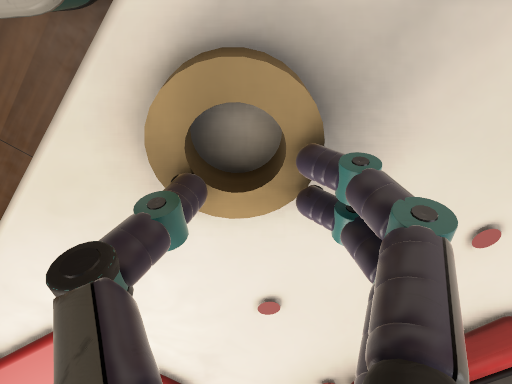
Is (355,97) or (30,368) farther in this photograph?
(30,368)

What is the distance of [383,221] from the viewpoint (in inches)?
3.06

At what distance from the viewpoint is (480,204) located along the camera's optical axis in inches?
6.20

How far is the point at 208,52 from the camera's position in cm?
10.5

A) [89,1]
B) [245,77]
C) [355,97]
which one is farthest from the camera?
[89,1]

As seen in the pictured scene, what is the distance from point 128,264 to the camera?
82mm

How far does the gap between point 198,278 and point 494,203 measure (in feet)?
0.573

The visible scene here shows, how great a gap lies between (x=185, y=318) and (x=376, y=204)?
17.9 centimetres

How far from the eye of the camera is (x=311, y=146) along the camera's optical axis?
106 millimetres

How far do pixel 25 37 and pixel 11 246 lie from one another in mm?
830

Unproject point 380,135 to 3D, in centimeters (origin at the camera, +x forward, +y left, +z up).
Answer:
(13.1, -5.6, 2.5)

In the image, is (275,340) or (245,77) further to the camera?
(275,340)

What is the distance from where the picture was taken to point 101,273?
0.243ft

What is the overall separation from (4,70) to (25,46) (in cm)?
9.9

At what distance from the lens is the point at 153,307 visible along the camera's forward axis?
202 mm

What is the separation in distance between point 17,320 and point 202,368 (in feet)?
0.486

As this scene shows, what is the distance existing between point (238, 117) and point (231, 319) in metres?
0.156

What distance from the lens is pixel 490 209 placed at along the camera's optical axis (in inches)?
6.29

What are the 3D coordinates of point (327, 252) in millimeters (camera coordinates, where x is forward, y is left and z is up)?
(175, -43, -36)

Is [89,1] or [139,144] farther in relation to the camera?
[89,1]

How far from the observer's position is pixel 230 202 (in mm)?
130

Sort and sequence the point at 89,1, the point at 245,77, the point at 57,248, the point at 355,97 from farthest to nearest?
1. the point at 89,1
2. the point at 57,248
3. the point at 355,97
4. the point at 245,77

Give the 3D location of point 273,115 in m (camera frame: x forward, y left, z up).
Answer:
(0.107, -0.006, 0.028)
